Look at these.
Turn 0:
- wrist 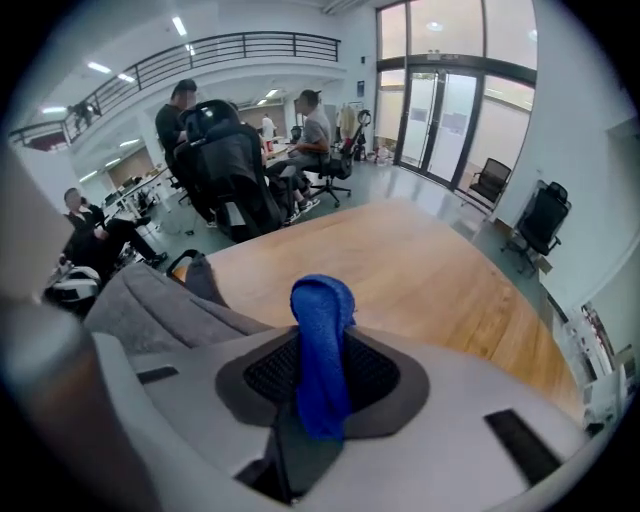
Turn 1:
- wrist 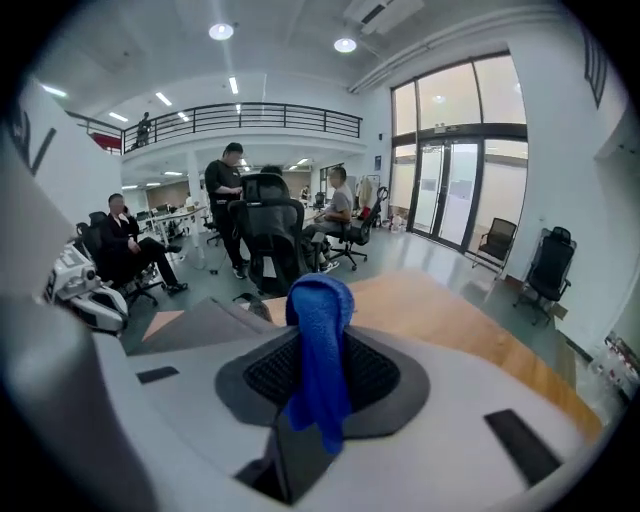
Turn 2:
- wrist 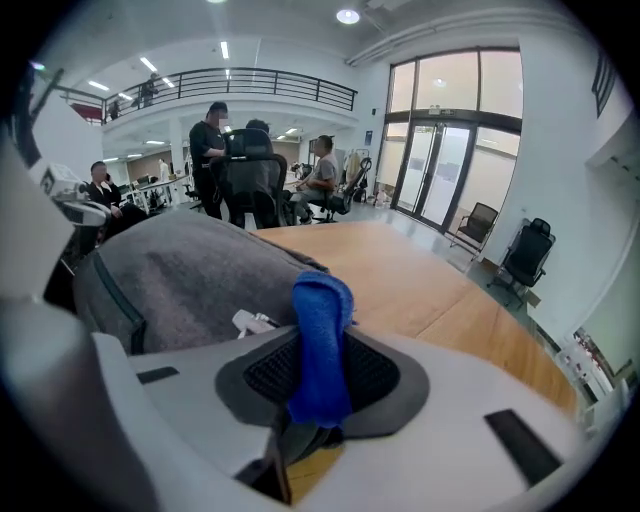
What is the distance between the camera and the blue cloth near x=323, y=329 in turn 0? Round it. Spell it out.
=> nine centimetres
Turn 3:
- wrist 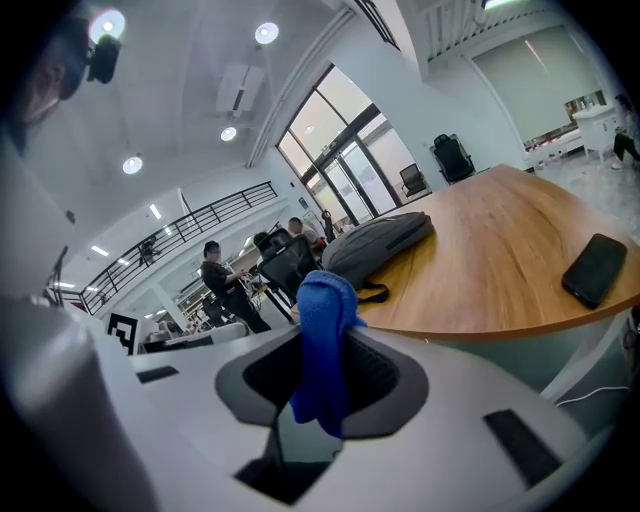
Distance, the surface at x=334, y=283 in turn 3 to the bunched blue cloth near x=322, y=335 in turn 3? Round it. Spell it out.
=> four centimetres
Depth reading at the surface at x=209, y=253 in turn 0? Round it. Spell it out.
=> one hundred forty centimetres
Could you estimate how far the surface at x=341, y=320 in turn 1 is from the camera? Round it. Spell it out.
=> nine centimetres
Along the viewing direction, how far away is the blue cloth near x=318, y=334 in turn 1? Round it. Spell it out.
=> nine centimetres
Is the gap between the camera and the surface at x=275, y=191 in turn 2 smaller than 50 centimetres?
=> nope
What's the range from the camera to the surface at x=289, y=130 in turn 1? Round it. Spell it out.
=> three hundred seventy centimetres
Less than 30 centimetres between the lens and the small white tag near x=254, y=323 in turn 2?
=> yep
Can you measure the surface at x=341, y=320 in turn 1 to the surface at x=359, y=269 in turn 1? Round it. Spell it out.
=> two hundred seven centimetres
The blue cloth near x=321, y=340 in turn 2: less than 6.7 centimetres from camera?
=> nope
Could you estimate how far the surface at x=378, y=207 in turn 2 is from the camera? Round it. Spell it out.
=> three hundred ninety-four centimetres
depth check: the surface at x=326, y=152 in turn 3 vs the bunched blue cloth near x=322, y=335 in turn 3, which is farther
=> the surface at x=326, y=152 in turn 3
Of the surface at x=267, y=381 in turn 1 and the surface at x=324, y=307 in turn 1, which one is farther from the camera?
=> the surface at x=324, y=307 in turn 1
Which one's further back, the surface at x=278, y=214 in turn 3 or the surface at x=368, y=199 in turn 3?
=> the surface at x=278, y=214 in turn 3
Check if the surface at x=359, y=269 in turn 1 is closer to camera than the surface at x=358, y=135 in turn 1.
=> yep
